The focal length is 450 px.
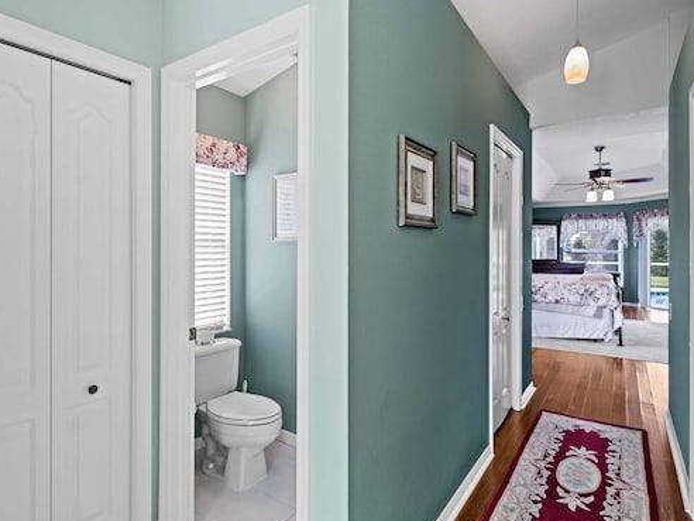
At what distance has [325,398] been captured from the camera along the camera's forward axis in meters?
1.52

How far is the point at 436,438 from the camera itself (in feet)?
7.03

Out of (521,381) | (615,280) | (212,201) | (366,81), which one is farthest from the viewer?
(615,280)

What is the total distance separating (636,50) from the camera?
3454 mm

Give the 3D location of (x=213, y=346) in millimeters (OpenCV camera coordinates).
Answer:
(-849, 544, 2856)

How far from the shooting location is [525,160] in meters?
3.89

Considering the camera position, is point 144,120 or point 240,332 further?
point 240,332

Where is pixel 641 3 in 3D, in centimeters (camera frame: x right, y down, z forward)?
(193, -168, 289)

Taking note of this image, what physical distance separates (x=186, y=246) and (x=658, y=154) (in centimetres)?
762

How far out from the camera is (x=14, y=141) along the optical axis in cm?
158

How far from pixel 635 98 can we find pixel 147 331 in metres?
3.82

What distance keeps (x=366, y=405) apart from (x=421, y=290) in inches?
23.9

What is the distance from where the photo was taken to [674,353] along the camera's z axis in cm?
309

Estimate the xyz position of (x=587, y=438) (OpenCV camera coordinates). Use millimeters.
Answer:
(1702, 1255, 3220)

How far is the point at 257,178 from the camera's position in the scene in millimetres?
3198

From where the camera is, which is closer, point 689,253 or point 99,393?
point 99,393

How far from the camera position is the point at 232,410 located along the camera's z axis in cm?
260

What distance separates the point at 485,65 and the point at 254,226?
6.20 ft

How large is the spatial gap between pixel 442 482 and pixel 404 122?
1.70 metres

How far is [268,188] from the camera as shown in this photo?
10.3ft

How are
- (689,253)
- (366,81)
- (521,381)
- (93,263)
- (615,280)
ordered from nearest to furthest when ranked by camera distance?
(366,81) → (93,263) → (689,253) → (521,381) → (615,280)

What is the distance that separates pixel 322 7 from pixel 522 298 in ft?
10.1

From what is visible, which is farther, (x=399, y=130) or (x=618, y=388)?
(x=618, y=388)
